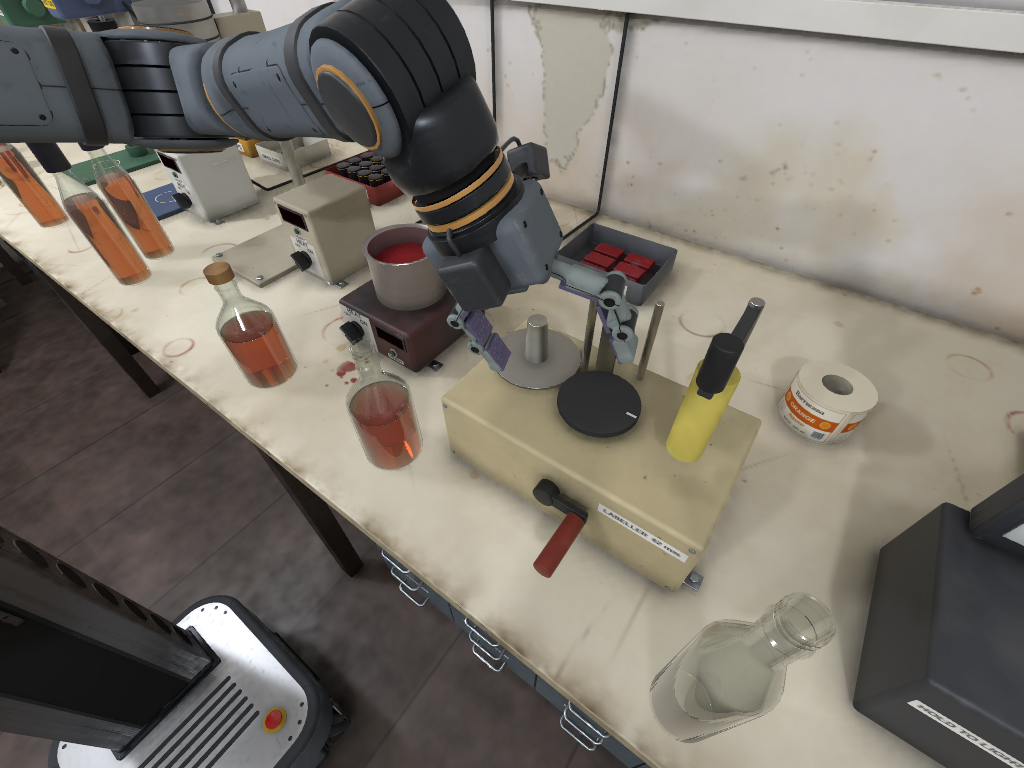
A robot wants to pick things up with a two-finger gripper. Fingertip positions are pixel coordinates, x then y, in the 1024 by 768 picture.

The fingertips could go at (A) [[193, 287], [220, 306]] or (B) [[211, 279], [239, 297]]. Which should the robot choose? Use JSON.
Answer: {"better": "B", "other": "slips"}

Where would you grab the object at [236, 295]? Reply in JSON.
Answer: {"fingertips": [[211, 298], [246, 285]]}

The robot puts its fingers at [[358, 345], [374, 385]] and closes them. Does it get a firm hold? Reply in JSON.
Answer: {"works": true}

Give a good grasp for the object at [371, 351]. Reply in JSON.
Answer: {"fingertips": [[337, 379], [399, 359]]}

